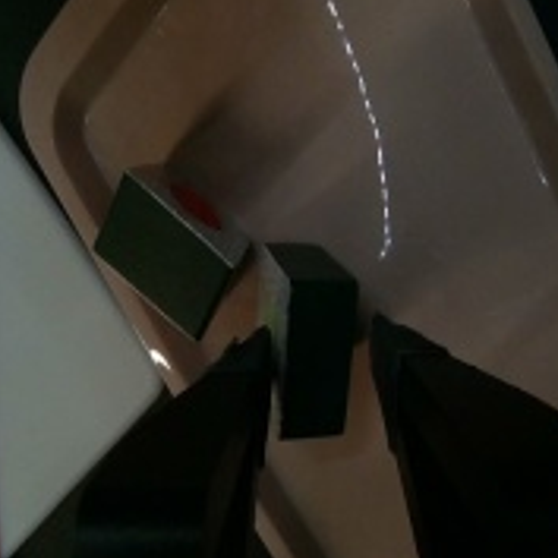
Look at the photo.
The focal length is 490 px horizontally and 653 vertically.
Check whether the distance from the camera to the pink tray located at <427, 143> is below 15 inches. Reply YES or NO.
YES.
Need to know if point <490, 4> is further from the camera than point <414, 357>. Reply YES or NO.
YES.
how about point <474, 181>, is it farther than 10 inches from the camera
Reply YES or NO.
NO.
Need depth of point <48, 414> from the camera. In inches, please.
7.2 inches.
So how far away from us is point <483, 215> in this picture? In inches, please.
6.5 inches.
